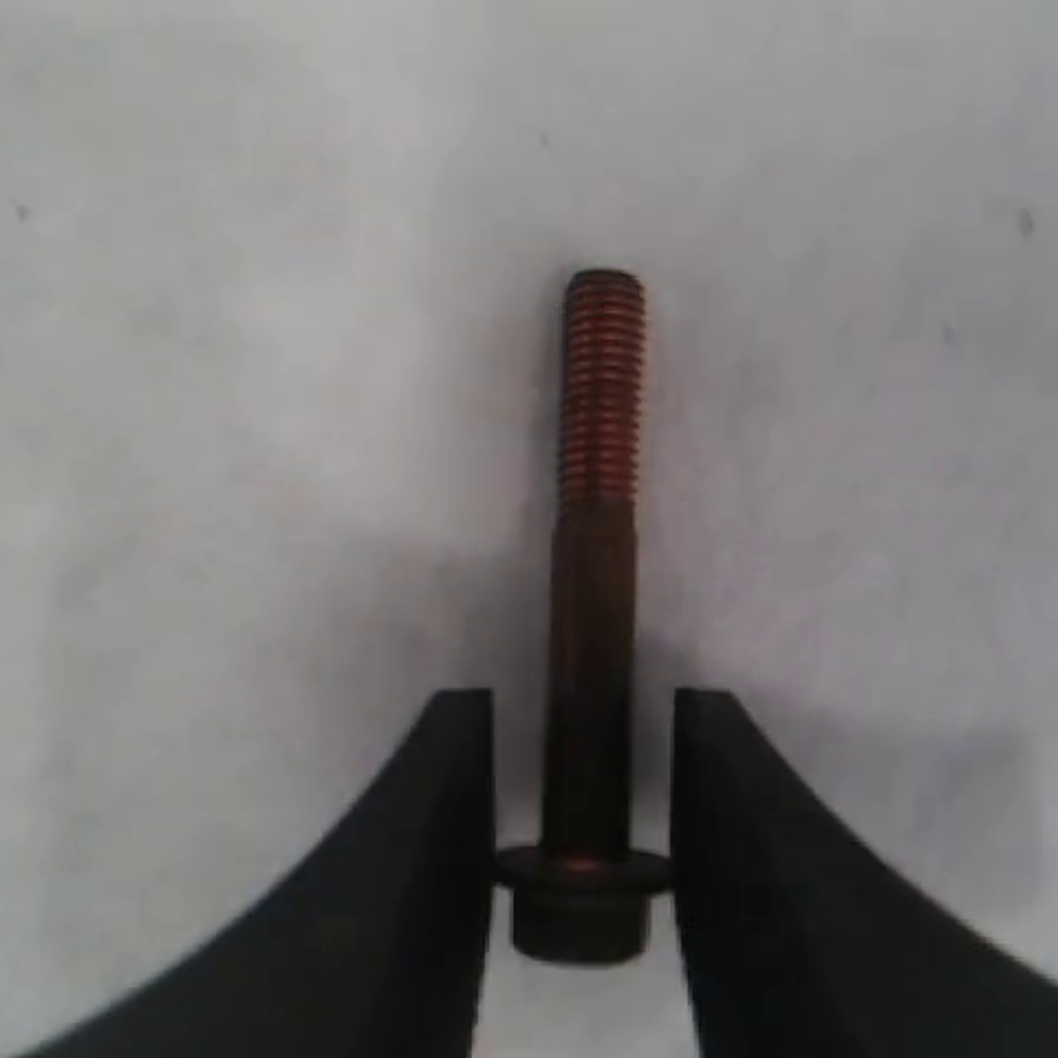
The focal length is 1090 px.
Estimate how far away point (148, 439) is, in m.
0.117
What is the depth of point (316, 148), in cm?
12.0
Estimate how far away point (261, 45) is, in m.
0.120
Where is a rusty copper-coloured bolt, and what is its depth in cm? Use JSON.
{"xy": [580, 882], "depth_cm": 10.4}
